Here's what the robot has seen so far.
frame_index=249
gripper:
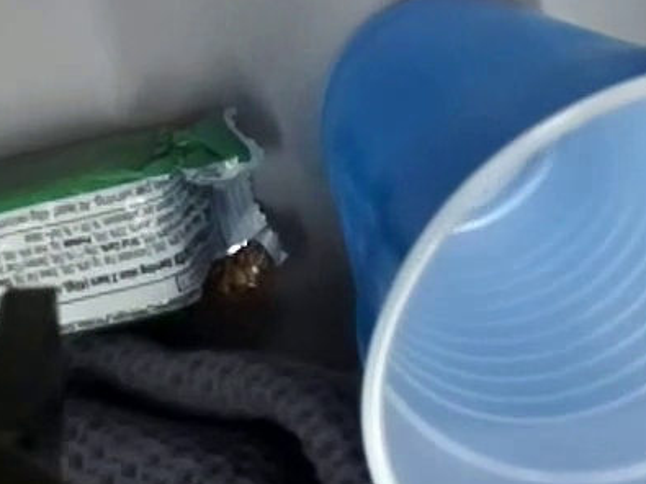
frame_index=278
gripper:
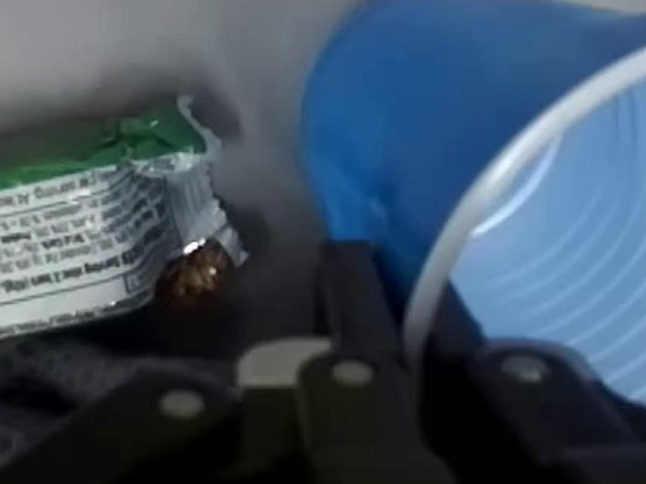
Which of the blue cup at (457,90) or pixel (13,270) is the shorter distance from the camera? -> the blue cup at (457,90)
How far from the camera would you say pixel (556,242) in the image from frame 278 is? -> approximately 255 millimeters
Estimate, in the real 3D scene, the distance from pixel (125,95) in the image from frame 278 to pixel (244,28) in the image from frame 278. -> approximately 29 millimeters
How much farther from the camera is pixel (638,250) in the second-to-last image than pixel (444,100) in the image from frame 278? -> 66 millimeters
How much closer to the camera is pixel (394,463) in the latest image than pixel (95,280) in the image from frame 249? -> 156 millimeters
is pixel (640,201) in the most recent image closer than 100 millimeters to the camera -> no
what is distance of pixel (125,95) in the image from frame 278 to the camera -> approximately 251 millimeters
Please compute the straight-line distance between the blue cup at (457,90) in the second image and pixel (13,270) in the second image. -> approximately 106 millimeters
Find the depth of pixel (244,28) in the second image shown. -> approximately 249 millimeters
